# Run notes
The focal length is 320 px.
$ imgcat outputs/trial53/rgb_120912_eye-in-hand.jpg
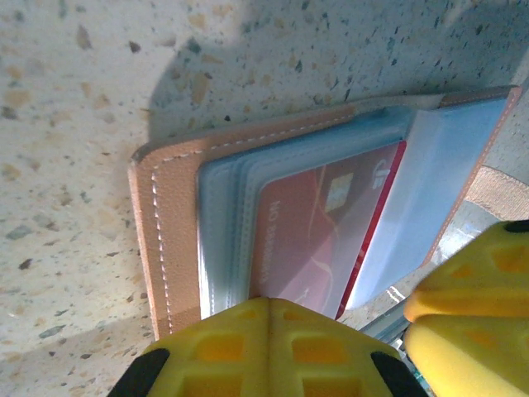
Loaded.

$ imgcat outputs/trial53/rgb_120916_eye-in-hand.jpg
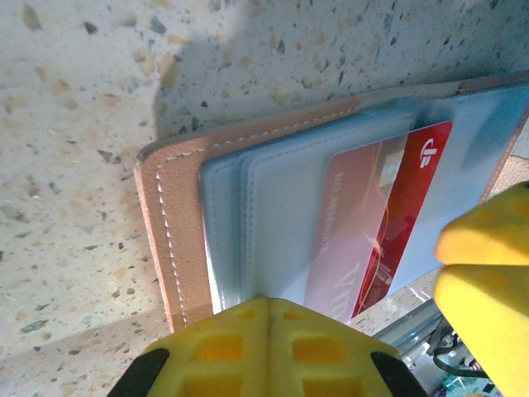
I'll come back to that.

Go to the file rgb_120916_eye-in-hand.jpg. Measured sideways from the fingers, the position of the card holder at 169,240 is 0.021m to the left.
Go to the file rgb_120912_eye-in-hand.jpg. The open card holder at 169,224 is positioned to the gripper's left.
